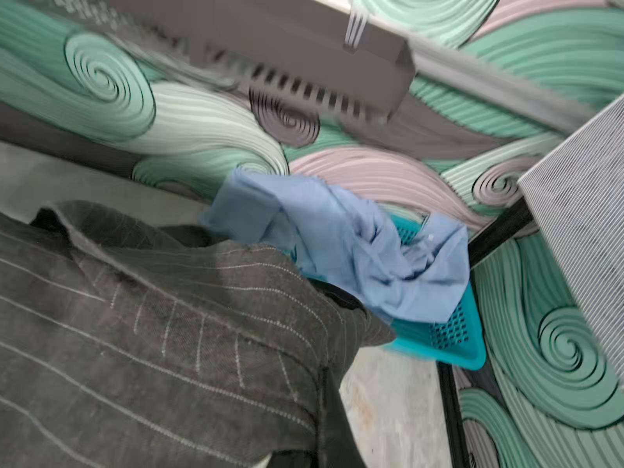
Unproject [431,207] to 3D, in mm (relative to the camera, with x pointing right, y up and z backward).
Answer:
(247, 51, -543)

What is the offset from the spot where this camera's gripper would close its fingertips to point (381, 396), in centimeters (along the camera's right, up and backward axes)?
(11.9, -20.7, -35.2)

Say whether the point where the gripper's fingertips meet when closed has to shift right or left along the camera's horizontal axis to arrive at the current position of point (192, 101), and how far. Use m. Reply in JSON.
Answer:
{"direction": "left", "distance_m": 0.208}

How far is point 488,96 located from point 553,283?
28.8 centimetres

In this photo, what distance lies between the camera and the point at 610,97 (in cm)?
34.7

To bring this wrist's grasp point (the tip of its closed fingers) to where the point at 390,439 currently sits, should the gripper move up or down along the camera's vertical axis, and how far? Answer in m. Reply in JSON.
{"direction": "down", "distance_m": 0.251}

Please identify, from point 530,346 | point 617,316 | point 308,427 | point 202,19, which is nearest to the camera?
point 308,427

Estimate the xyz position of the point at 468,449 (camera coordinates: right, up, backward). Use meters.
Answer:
(0.267, -0.344, -0.453)

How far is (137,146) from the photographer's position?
532mm

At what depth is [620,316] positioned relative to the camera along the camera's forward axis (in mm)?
259

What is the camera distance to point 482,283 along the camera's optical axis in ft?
1.748

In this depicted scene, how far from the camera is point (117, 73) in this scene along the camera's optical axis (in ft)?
1.425

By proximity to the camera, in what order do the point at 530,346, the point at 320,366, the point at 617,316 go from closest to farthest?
1. the point at 320,366
2. the point at 617,316
3. the point at 530,346

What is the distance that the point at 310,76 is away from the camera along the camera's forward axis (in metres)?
0.244

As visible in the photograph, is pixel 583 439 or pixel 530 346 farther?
pixel 530 346

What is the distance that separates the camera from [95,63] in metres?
0.427

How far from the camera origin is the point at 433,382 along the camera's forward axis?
48.7 cm

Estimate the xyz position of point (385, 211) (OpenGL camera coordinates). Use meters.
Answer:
(0.158, 0.046, -0.564)

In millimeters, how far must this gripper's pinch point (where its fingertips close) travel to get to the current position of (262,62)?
250

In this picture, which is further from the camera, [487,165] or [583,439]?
[487,165]

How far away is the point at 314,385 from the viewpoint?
3.23 inches

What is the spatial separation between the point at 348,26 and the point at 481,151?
0.961ft

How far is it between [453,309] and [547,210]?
0.214 meters

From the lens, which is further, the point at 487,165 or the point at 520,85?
the point at 487,165

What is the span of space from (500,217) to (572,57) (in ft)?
0.858

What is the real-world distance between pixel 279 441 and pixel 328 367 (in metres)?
0.033

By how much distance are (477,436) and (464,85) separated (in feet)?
1.710
